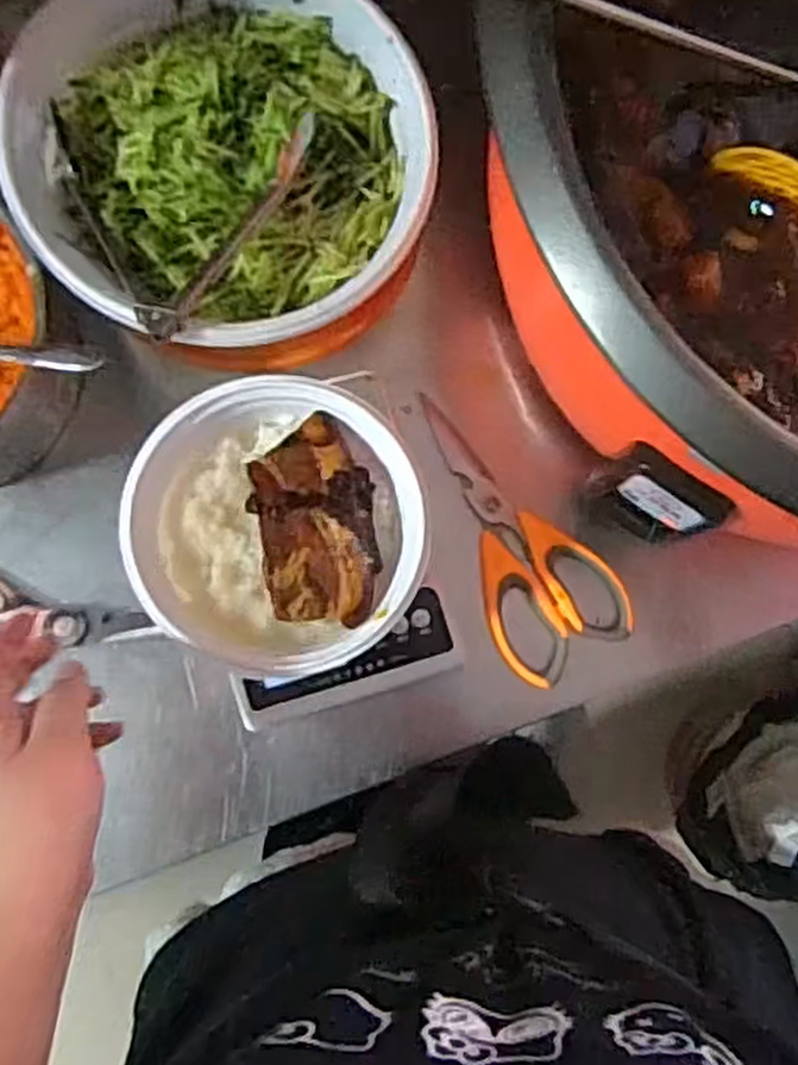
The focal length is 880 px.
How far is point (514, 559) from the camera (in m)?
0.600
